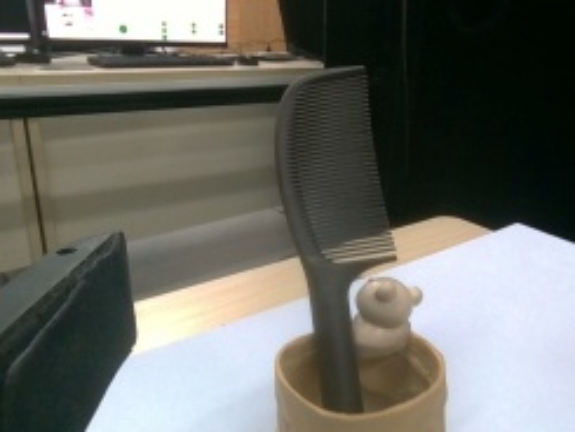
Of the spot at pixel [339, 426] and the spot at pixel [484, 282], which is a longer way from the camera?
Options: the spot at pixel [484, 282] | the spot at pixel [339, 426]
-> the spot at pixel [484, 282]
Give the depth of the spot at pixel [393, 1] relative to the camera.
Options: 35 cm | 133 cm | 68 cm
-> 133 cm
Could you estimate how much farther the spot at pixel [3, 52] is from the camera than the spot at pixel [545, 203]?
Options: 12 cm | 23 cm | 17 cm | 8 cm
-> 23 cm
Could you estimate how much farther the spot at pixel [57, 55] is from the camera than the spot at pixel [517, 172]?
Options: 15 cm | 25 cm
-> 25 cm
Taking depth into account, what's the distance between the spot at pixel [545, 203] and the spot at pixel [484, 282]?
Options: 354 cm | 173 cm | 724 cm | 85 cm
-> 85 cm
